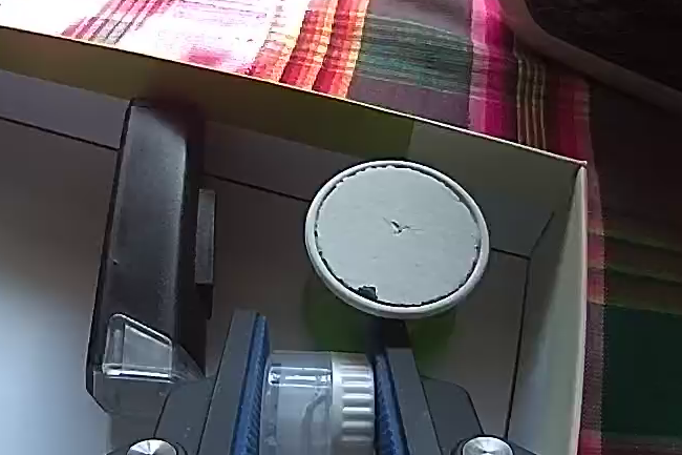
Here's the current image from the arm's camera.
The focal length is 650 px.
Is the width of the white round lid seen at 397,236 shorter than 1.5 cm?
A. No B. Yes
A
Relative to the white ribbed cap seen at 354,421, where is the white round lid seen at 397,236 along the camera's left/right, up/down and forward/back axes?
A. right 0.9 cm, up 2.9 cm, forward 1.7 cm B. right 0.9 cm, down 2.9 cm, forward 1.7 cm
A
